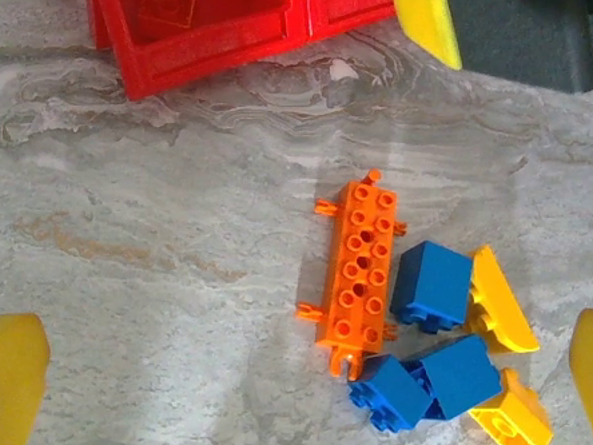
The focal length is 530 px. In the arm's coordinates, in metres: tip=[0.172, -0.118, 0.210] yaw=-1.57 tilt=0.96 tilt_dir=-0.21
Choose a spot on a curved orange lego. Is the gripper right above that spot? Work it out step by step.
Curved orange lego: at (496, 317)
Going straight down, the gripper lands at: (194, 392)
Offset right in the picture ≈ 0.162 m
Offset up in the picture ≈ 0.040 m
Picture right, in the arm's axes = (cos(yaw), sin(yaw)) = (cos(-1.57), sin(-1.57)) = (0.001, -1.000)
Picture up, in the arm's axes = (-sin(yaw), cos(yaw)) = (1.000, 0.001)
Move = offset right · picture right + offset up · picture up = 0.162 · (0.001, -1.000) + 0.040 · (1.000, 0.001) = (0.040, -0.162) m
New position = tip + move = (0.172, -0.118) + (0.040, -0.162) = (0.212, -0.280) m
Distance to move = √(0.040² + (-0.162)²) = 0.167 m
Lined up (within 0.02 m)? 0.167 ≥ 0.02, so no
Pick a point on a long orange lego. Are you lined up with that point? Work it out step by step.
Long orange lego: at (353, 330)
Going straight down, the gripper lands at: (194, 392)
Offset right in the picture ≈ 0.079 m
Offset up in the picture ≈ 0.030 m
Picture right, in the arm's axes = (cos(yaw), sin(yaw)) = (cos(-1.57), sin(-1.57)) = (0.001, -1.000)
Picture up, in the arm's axes = (-sin(yaw), cos(yaw)) = (1.000, 0.001)
Move = offset right · picture right + offset up · picture up = 0.079 · (0.001, -1.000) + 0.030 · (1.000, 0.001) = (0.030, -0.079) m
New position = tip + move = (0.172, -0.118) + (0.030, -0.079) = (0.202, -0.197) m
Distance to move = √(0.030² + (-0.079)²) = 0.085 m
Lined up (within 0.02 m)? 0.085 ≥ 0.02, so no
